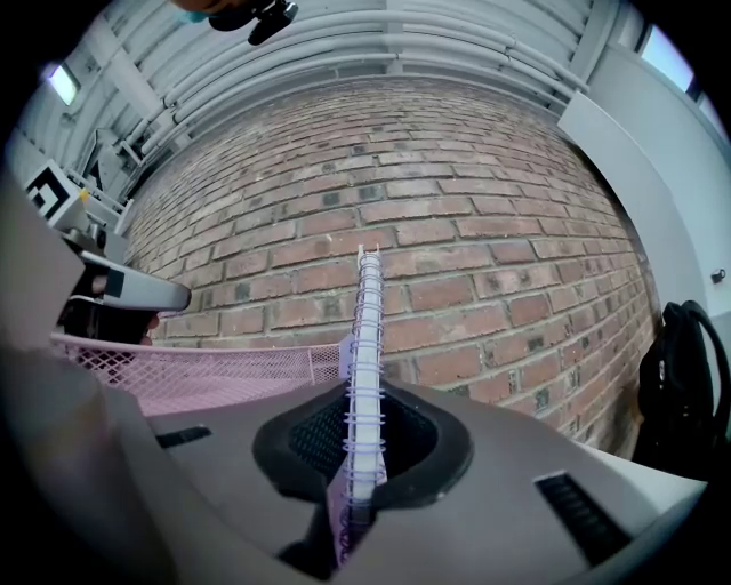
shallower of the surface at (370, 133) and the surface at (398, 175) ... The surface at (398, 175).
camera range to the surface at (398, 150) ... 378 mm.
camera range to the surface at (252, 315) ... 285 mm.
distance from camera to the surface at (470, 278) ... 275 mm.
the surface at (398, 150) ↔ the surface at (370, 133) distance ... 130 mm.
